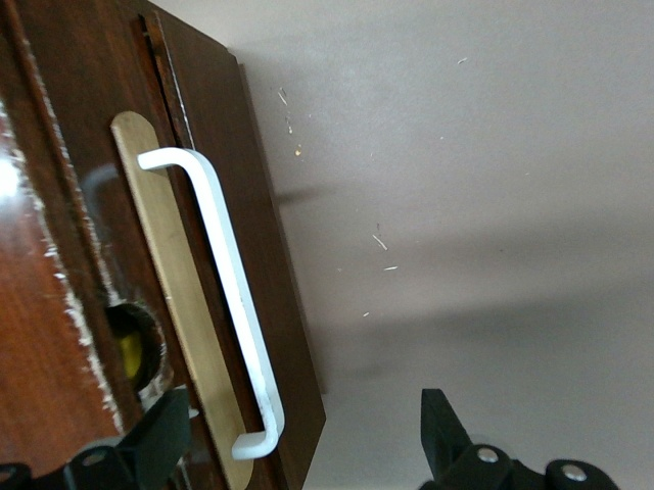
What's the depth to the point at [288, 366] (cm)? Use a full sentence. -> The range from the camera to the point at [288, 366] is 30.4 cm.
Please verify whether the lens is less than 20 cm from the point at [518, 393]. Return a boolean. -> False
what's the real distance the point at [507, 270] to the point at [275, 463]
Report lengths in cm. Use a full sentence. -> The straight-line distance between the point at [507, 270] and the point at [275, 463] is 22.3 cm.
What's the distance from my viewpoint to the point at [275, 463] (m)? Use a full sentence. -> The distance from the camera to the point at [275, 463] is 0.249 m.
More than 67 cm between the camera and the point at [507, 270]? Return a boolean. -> False
